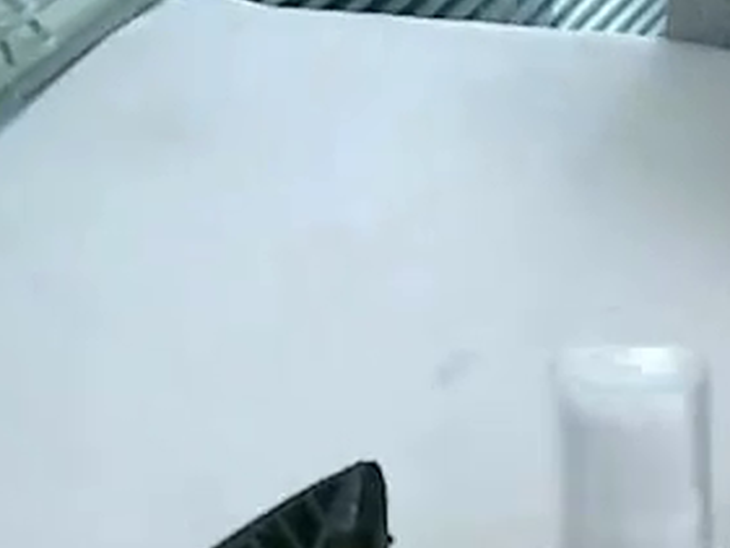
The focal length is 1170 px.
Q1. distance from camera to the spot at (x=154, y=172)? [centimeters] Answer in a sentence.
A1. From where the picture was taken, the spot at (x=154, y=172) is about 61.2 centimeters away.

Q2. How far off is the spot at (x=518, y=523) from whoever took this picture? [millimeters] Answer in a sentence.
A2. The spot at (x=518, y=523) lies at roughly 361 millimeters from the camera.

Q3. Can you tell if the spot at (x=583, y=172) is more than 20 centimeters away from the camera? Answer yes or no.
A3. Yes.

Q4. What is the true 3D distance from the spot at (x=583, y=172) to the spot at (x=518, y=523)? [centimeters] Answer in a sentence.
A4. A straight line from the spot at (x=583, y=172) to the spot at (x=518, y=523) would be 18.4 centimeters long.

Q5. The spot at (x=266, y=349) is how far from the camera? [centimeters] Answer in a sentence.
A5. The distance from the camera to the spot at (x=266, y=349) is 47.1 centimeters.

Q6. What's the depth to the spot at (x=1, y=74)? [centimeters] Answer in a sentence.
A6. From the lens, the spot at (x=1, y=74) is about 77.7 centimeters away.

